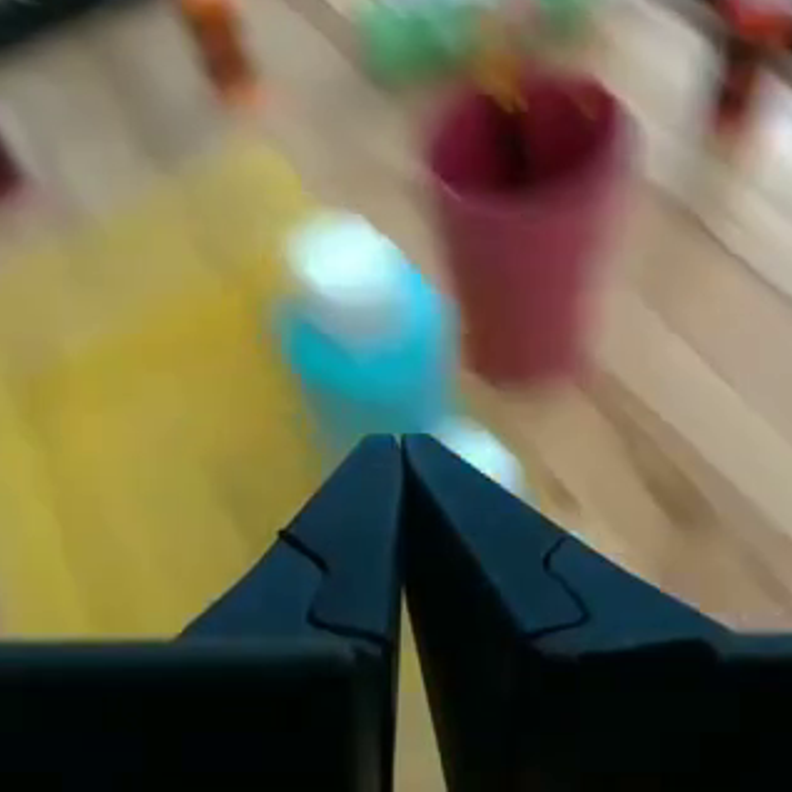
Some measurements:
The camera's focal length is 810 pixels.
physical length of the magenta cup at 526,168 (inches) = 5.0
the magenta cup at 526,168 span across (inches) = 2.3
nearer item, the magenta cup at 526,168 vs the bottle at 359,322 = bottle
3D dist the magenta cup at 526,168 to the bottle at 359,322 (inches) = 5.7
